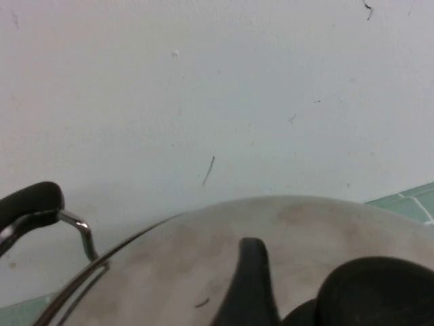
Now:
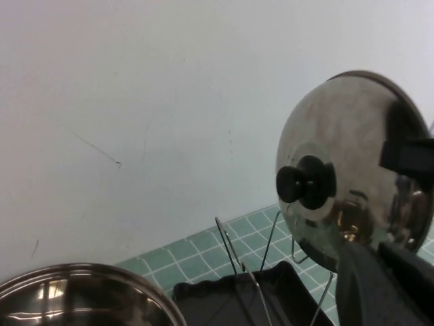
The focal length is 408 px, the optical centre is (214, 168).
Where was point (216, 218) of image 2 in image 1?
out of view
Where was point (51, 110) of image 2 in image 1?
out of view
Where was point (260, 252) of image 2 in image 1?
out of view
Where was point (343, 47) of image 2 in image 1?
out of view
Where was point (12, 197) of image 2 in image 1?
[194, 80]
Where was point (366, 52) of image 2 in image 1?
out of view
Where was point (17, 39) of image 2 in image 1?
out of view
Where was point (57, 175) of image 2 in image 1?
[270, 45]
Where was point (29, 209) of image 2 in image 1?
[217, 107]
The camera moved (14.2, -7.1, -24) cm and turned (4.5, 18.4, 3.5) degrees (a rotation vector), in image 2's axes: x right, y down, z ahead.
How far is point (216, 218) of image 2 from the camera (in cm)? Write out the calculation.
Match in image 1: out of view, so can't triangulate
Estimated depth ≈ 76.1 cm
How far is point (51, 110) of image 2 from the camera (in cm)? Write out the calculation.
Match in image 1: out of view, so can't triangulate
Estimated depth ≈ 47.5 cm
